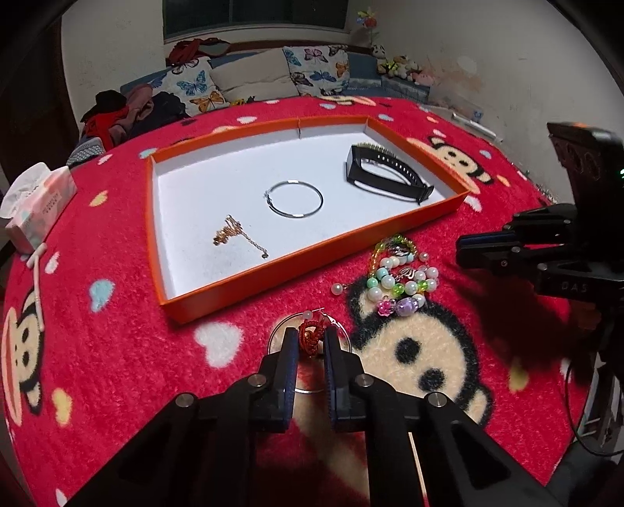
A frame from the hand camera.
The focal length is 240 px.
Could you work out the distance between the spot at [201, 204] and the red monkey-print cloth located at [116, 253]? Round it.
Close to 0.09 m.
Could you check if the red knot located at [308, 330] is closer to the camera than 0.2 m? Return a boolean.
true
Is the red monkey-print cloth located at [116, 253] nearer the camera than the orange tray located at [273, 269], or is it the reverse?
The orange tray is closer.
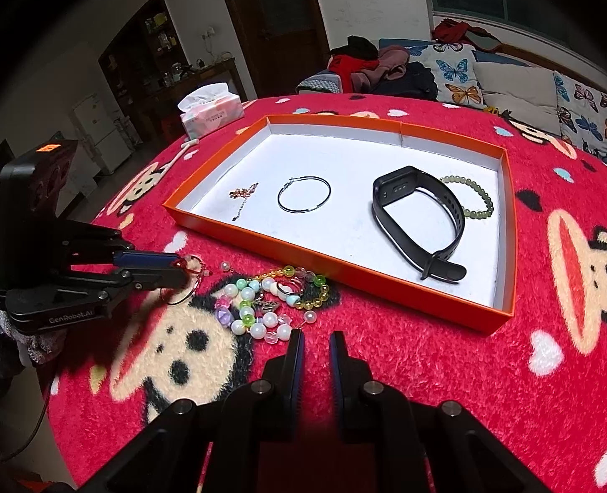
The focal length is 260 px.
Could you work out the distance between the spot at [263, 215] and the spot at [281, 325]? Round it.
Close to 0.11 m.
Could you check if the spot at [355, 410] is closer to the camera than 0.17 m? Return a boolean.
true
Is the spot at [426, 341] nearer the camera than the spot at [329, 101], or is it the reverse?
The spot at [426, 341] is closer.
